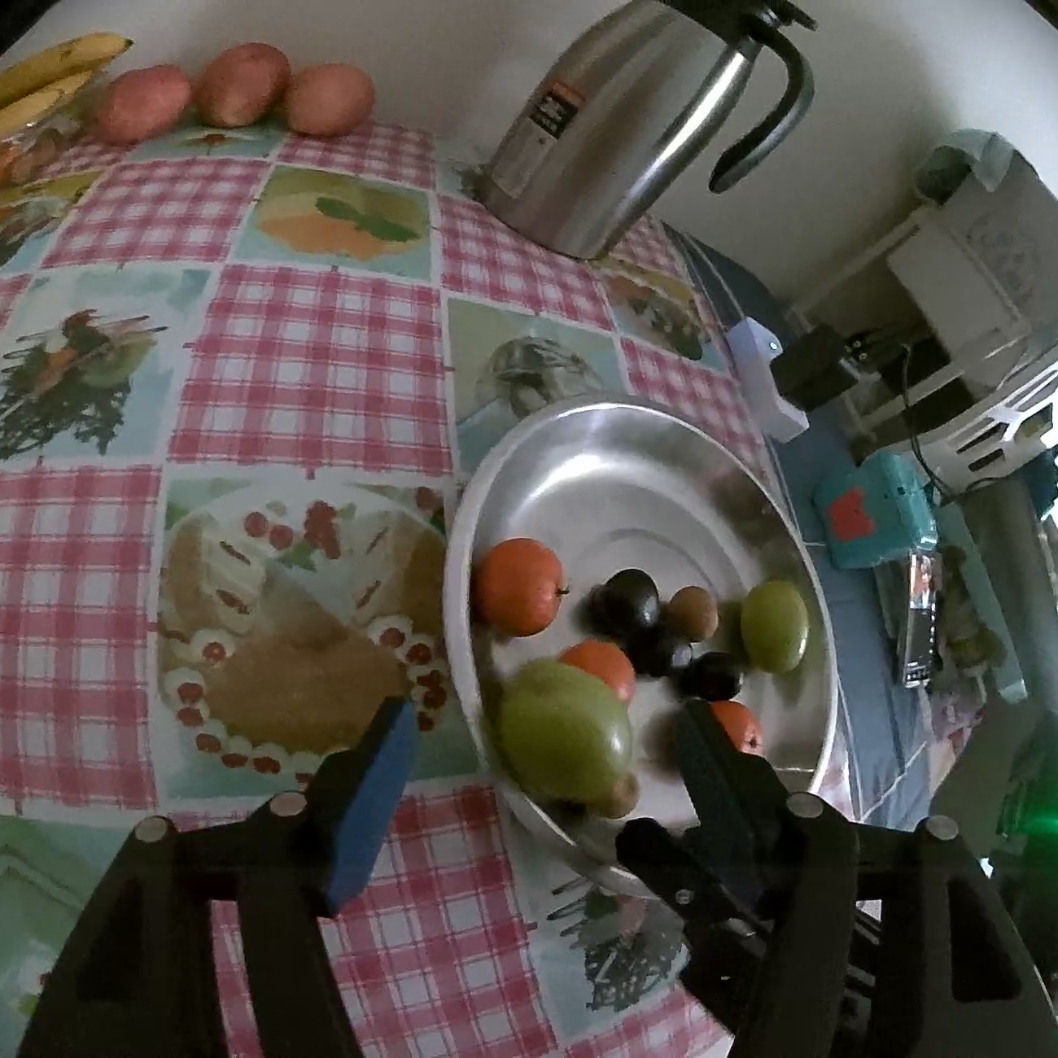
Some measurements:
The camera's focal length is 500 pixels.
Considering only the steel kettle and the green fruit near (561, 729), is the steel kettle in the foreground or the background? the background
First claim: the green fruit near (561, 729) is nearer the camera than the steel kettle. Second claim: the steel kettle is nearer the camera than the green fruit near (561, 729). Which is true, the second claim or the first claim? the first claim
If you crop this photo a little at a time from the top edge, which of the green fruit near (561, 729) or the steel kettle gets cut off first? the steel kettle
